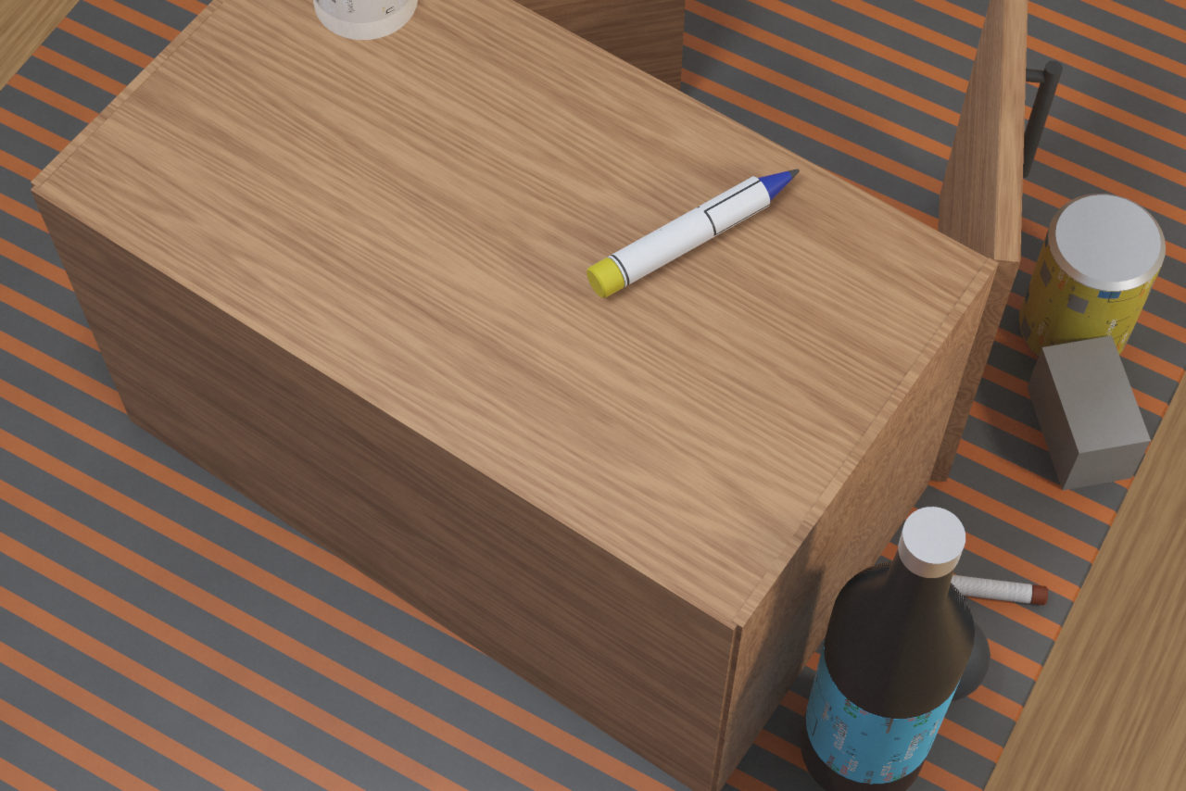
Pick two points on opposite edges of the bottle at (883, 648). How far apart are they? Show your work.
Real span ≈ 7.3 cm
Opposite edges: (825, 633), (962, 670)
Apparent span = √((962 − 825)² + (670 − 633)²) = 142 px
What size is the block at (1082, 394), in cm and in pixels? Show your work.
Real span ≈ 9.3 cm
Opposite edges: (1065, 344), (1111, 480)
Apparent span = √((1111 − 1065)² + (480 − 344)²) = 144 px
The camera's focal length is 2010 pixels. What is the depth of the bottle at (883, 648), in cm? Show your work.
Distance = focal length × real span ÷ apparent span = 2010 × 7.3 ÷ 142 = 103.3 cm
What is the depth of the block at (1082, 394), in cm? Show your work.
Distance = focal length × real span ÷ apparent span = 2010 × 9.3 ÷ 144 = 129.8 cm
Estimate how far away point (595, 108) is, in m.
1.127
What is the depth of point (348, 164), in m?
1.109
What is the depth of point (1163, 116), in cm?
145.4
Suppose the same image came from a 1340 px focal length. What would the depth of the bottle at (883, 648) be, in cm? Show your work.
Distance = focal length × real span ÷ apparent span = 1340 × 7.3 ÷ 142 = 68.9 cm
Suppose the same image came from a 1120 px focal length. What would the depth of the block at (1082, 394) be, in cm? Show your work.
Distance = focal length × real span ÷ apparent span = 1120 × 9.3 ÷ 144 = 72.3 cm
